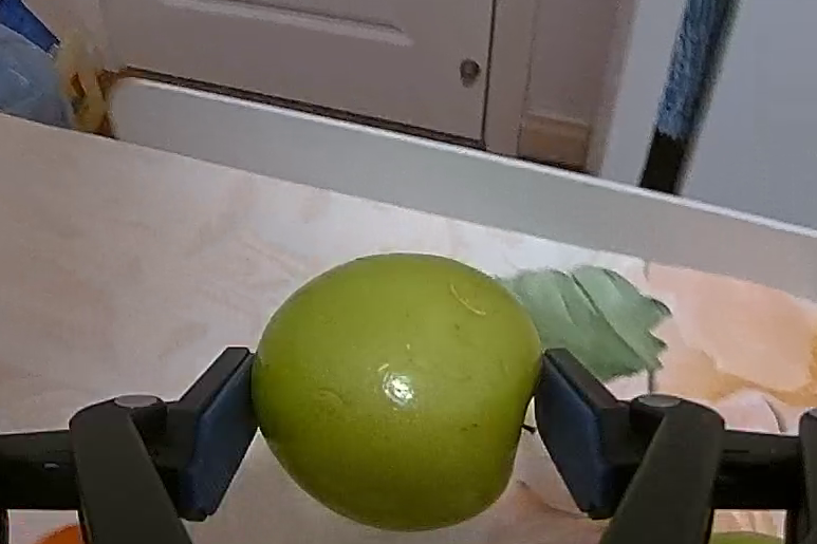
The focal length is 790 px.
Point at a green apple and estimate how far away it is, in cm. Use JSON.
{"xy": [397, 390], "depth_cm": 11.6}
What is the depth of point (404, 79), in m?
1.36
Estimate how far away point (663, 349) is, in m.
0.23
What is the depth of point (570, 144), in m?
1.34
